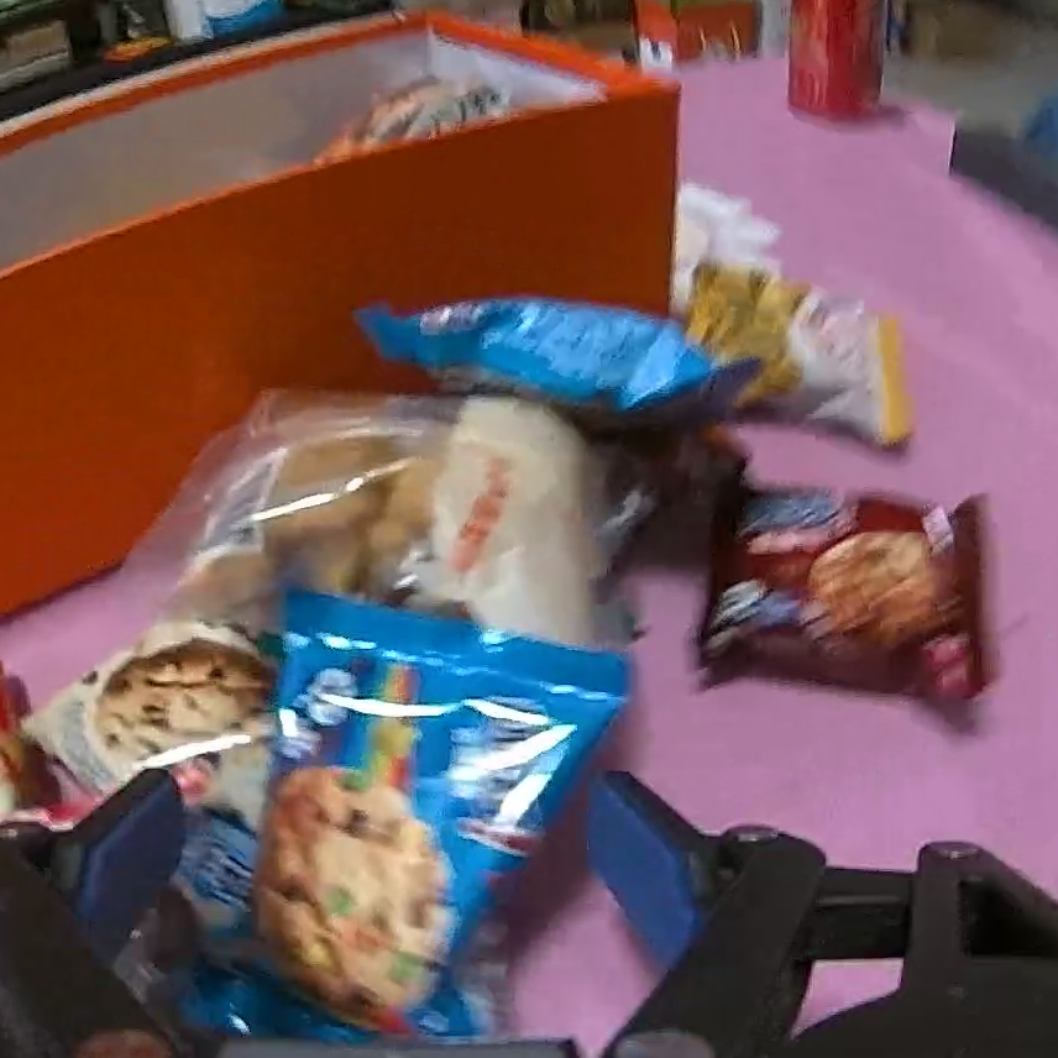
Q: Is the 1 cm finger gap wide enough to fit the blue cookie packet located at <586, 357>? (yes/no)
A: no
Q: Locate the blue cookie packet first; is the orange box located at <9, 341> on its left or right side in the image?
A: left
